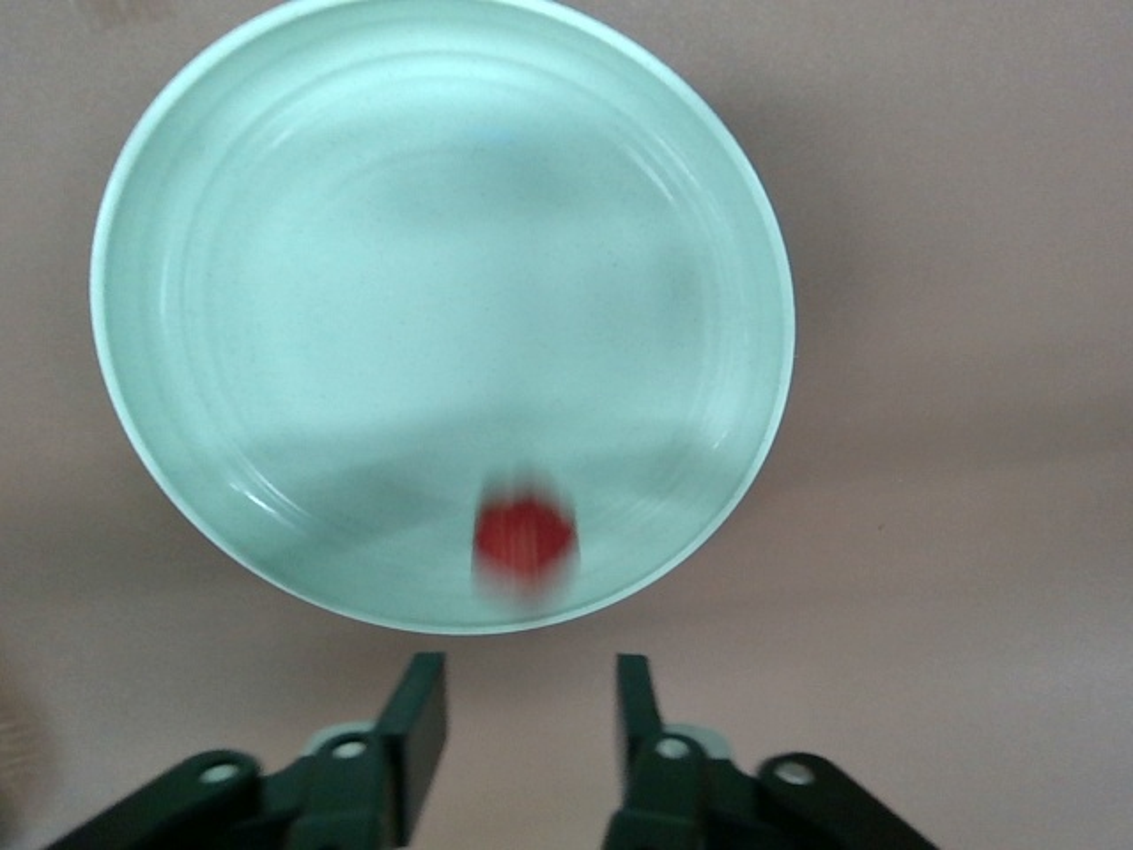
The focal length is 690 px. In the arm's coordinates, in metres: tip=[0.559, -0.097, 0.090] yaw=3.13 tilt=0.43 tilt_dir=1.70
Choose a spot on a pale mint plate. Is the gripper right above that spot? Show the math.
Pale mint plate: at (431, 248)
Going straight down, the gripper lands at: (524, 519)
Gap right in the picture ≈ -0.023 m
Gap up in the picture ≈ 0.084 m
Picture right, in the arm's axes = (cos(yaw), sin(yaw)) = (cos(3.13), sin(3.13)) = (-1.000, 0.012)
Picture up, in the arm's axes = (-sin(yaw), cos(yaw)) = (-0.012, -1.000)
Move = gap right × picture right + gap up × picture up = -0.023 × (-1.000, 0.012) + 0.084 × (-0.012, -1.000) = (0.022, -0.084) m
Target = tip + move = (0.559, -0.097) + (0.022, -0.084) = (0.581, -0.181) m
Distance to move = √(0.022² + (-0.084)²) = 0.087 m
Lined up (within 0.02 m)? 0.087 ≥ 0.02, so no
